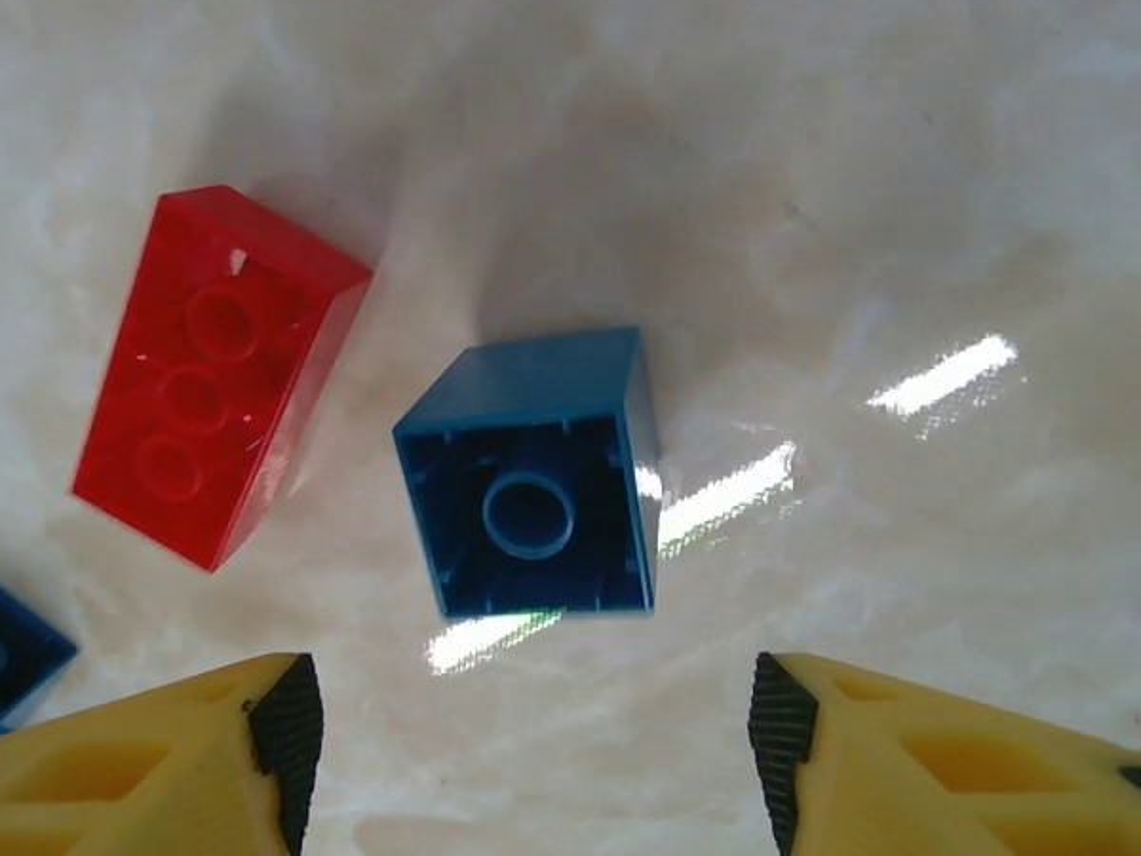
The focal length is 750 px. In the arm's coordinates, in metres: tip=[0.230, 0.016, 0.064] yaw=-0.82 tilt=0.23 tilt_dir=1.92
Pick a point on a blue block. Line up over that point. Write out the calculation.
Blue block: pixel (525, 447)
Spot straight below the gripper: (558, 620)
Error right in the picture ≈ -0.006 m
Error up in the picture ≈ 0.023 m
Picture right, in the arm's axes = (cos(yaw), sin(yaw)) = (cos(-0.82), sin(-0.82)) = (0.682, -0.731)
Picture up, in the arm's axes = (-sin(yaw), cos(yaw)) = (0.731, 0.682)
Move = error right × picture right + error up × picture up = -0.006 × (0.682, -0.731) + 0.023 × (0.731, 0.682) = (0.013, 0.020) m
Target = tip + move = (0.230, 0.016) + (0.013, 0.020) = (0.243, 0.036) m
Distance to move = √(0.013² + 0.020²) = 0.024 m
Lined up before the move (within 0.02 m)? 0.024 ≥ 0.02, so no
